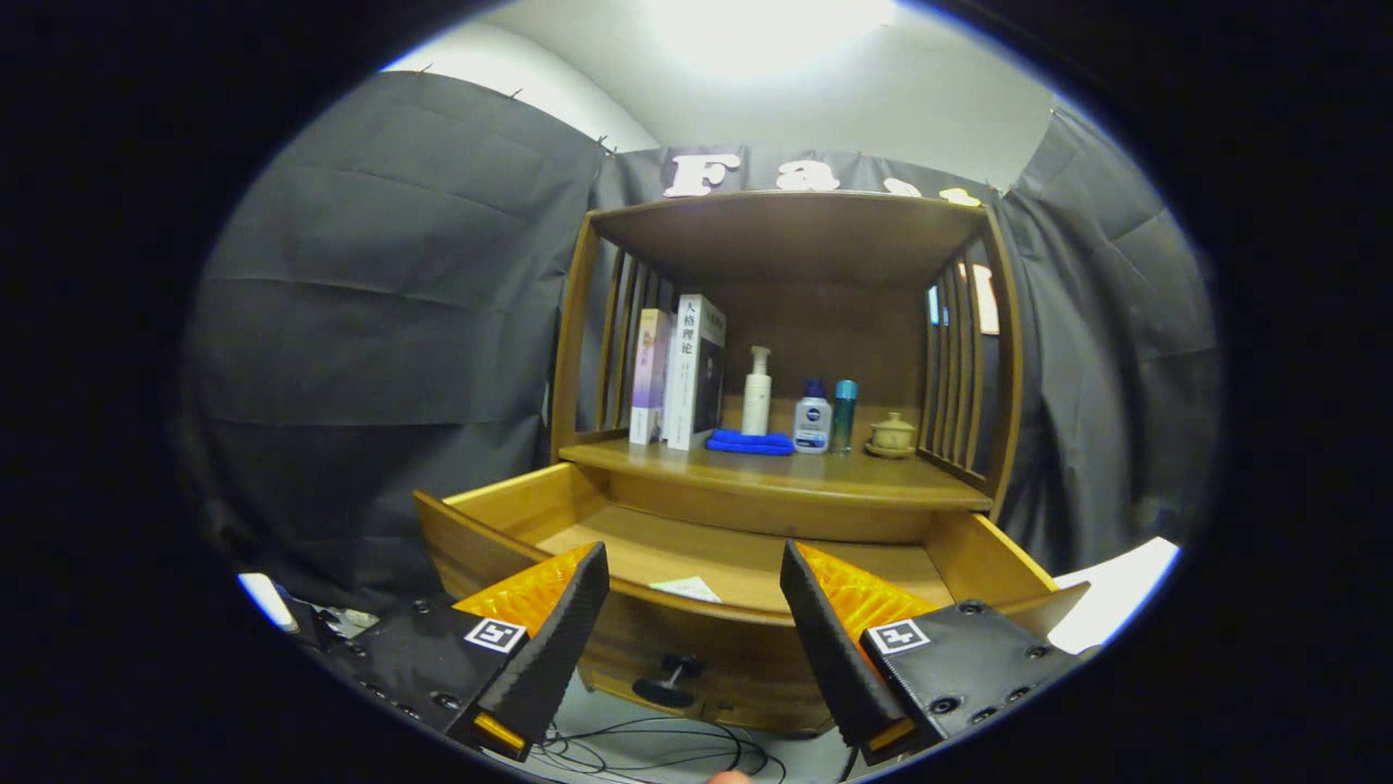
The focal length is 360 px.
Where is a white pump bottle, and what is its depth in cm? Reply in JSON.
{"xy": [756, 382], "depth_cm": 59.7}
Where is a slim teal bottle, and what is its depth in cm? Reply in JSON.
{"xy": [843, 409], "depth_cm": 56.1}
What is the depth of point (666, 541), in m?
0.42
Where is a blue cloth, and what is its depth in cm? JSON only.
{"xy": [727, 442], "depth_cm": 54.1}
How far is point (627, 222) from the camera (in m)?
0.45
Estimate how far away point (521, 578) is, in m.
0.10
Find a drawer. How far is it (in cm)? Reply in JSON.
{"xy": [669, 629], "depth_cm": 16.5}
